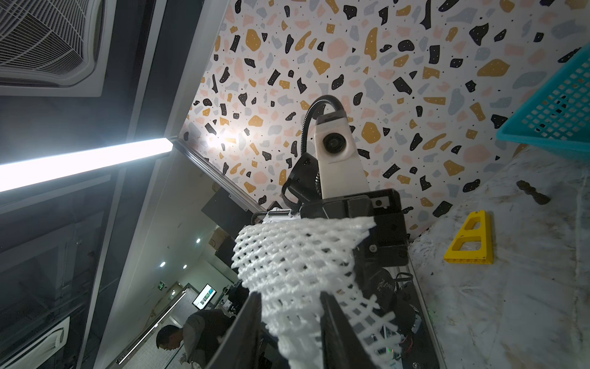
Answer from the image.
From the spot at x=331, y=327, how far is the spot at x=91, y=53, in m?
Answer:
Around 2.099 m.
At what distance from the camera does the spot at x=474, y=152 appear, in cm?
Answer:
It's about 59.3 cm away.
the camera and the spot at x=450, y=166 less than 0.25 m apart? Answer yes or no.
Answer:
No
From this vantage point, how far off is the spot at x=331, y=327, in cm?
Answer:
Estimated at 7.2 cm.
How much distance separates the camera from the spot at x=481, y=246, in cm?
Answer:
That's 41.6 cm.
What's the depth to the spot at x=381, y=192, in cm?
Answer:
21.1 cm or so.
